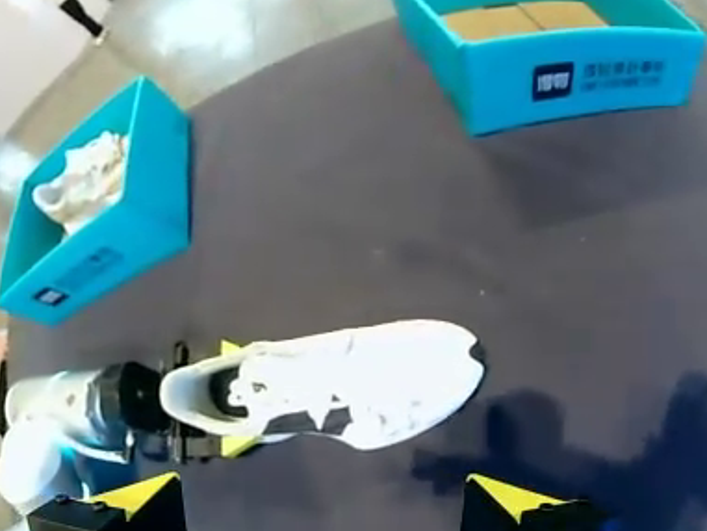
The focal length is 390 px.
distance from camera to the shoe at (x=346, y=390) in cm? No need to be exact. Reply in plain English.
Close to 30 cm.

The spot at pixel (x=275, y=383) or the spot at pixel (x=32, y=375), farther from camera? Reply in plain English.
I think the spot at pixel (x=32, y=375).

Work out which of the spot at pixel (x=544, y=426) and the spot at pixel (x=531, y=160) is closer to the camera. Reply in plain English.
Closer: the spot at pixel (x=544, y=426)

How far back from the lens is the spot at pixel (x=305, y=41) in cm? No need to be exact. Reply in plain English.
About 203 cm.

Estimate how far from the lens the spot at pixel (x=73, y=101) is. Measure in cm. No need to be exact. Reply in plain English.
That's 310 cm.

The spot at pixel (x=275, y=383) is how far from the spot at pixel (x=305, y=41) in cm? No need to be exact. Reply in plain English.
Roughly 225 cm.

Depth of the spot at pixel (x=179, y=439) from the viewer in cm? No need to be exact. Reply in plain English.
That's 35 cm.

